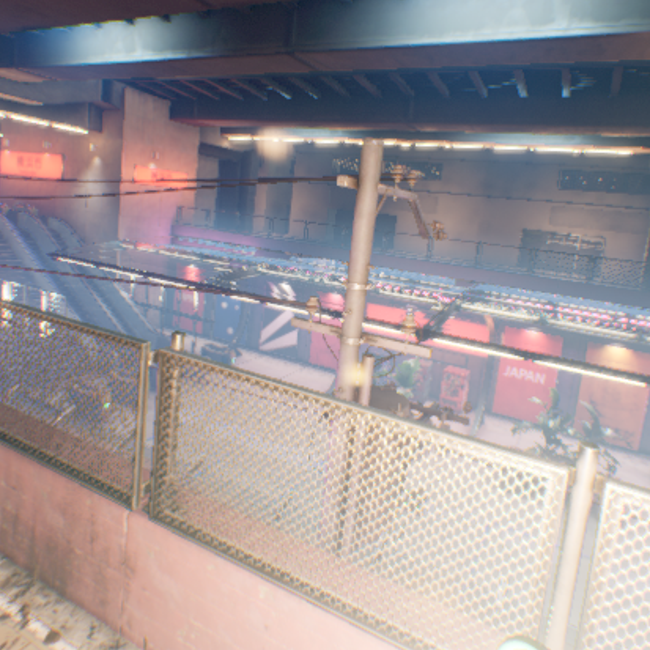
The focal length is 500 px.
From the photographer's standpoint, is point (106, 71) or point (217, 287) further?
point (106, 71)

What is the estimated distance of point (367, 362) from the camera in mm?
5170

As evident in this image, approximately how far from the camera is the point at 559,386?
2394 cm

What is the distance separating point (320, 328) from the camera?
539cm

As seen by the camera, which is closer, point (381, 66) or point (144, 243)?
point (381, 66)

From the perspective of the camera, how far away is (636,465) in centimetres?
2198

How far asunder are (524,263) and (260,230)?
89.2 feet

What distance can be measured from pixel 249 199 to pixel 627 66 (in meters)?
30.3

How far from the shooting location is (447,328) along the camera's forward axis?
84.1 feet

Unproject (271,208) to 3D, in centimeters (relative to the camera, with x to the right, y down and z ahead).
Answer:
(-596, -1318, 5476)

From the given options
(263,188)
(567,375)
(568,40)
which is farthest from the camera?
(263,188)

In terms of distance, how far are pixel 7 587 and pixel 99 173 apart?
30375 mm

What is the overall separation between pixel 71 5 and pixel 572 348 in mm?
23085

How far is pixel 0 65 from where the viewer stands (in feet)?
69.2

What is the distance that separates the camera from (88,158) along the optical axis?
30252 mm

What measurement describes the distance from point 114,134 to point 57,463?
2988 centimetres

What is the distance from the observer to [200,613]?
11.4 feet

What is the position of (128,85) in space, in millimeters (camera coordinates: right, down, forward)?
(-11670, -14278, 28436)

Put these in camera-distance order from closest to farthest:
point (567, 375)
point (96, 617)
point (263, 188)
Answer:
point (96, 617) → point (567, 375) → point (263, 188)

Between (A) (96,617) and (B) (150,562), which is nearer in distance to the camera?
(B) (150,562)

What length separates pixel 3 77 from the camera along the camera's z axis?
22872 millimetres

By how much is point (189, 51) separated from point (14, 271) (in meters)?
17.0

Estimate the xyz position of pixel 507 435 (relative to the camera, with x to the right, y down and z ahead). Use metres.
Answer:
(8.26, 4.83, 23.52)
